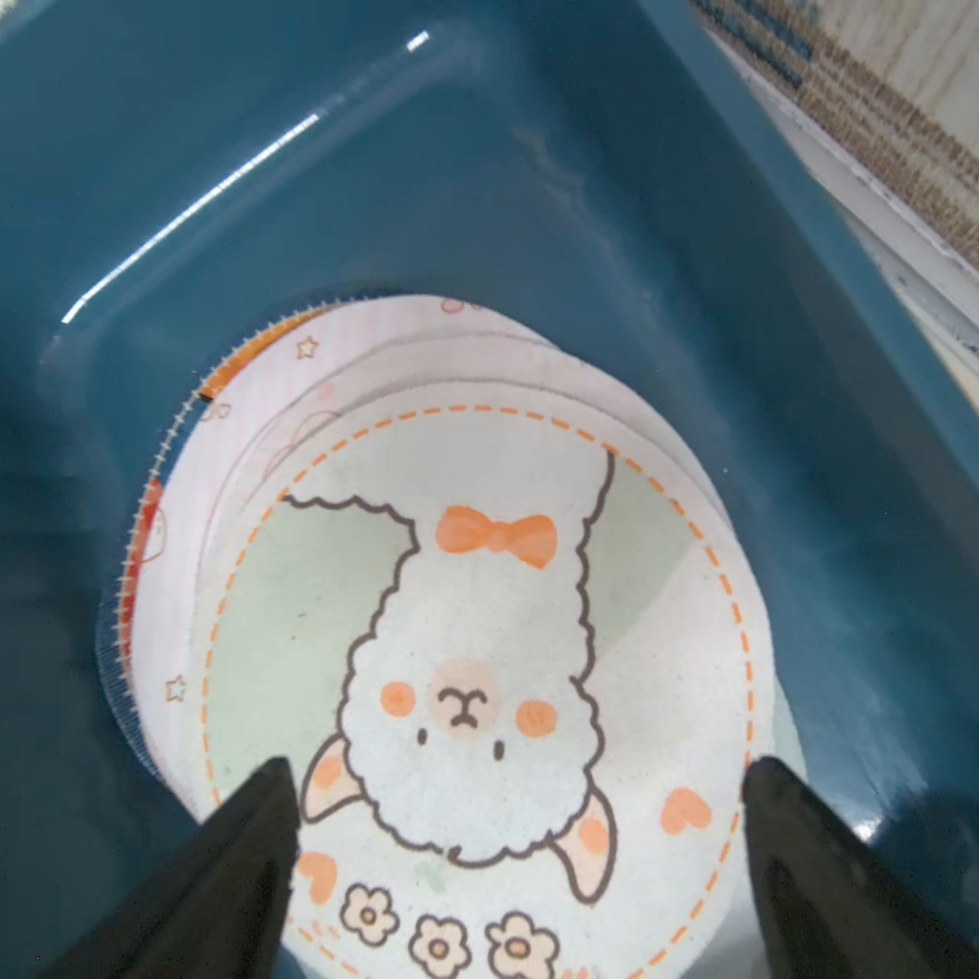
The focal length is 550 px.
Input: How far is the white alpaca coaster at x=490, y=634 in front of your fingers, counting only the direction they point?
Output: About 0.067 m.
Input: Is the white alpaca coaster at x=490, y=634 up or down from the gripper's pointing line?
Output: Down.
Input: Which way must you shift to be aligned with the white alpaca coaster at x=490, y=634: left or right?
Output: Left.
